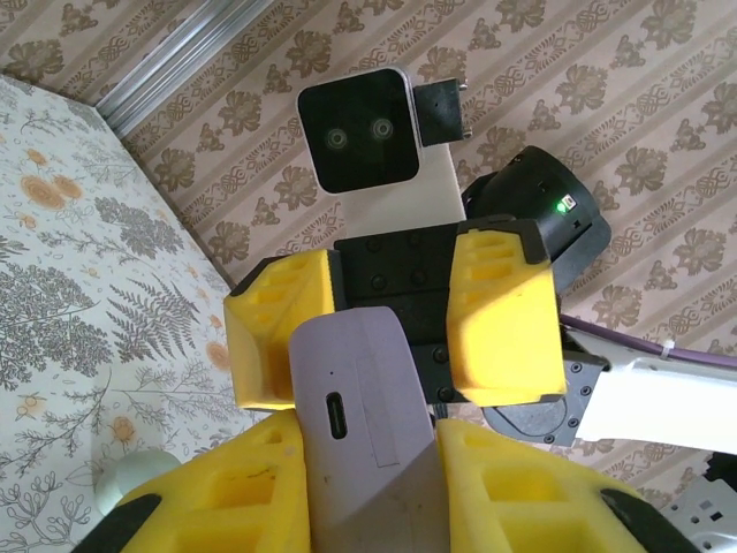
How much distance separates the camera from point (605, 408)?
10.6 inches.

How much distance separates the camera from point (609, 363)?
10.4 inches.

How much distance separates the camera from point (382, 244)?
6.9 inches.

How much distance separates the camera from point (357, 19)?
25.2 inches.

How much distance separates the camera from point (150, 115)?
27.1 inches.

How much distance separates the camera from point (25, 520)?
9.7 inches.

